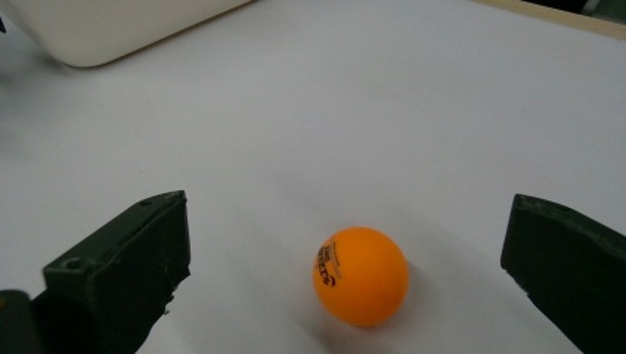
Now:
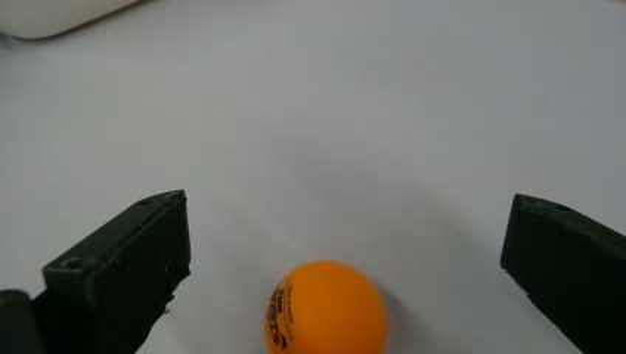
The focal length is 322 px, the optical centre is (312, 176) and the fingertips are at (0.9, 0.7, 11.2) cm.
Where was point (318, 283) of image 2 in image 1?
[356, 239]
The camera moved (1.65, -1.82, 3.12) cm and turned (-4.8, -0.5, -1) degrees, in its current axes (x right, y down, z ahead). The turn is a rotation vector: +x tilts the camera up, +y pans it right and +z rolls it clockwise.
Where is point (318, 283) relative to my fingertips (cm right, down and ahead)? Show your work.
Same point in image 1: (356, 239)
Lens distortion: small
With the camera's turn undone = (356, 239) rotated by (4.8, 0.5, 1) degrees = (357, 212)
Parallax in y = 212 − 283 = -71 px
Pixels from centre = 212 − 176 = 36 px
Depth = (focal length × move down − pixels from centre × move ahead) ÷ parallax = (322 × (-1.82) − 36 × 3.12) ÷ (-71) = (-586.04 − 112.32) ÷ (-71) = -698.36 ÷ (-71) = 9.8 cm
Right of the camera = (x − centre x) × depth ÷ focal length = (318 − 312) × 9.8 ÷ 322 = 0.2 cm
Down from the camera = (y − centre y) × depth ÷ focal length = (283 − 176) × 9.8 ÷ 322 = 3.3 cm
From the fingertips = (right, down, depth) − fingertips = (0.2, 3.3, 9.8) − (0.9, 0.7, 11.2) = (-0.7, 2.6, -1.4) cm
Between the fingers? no
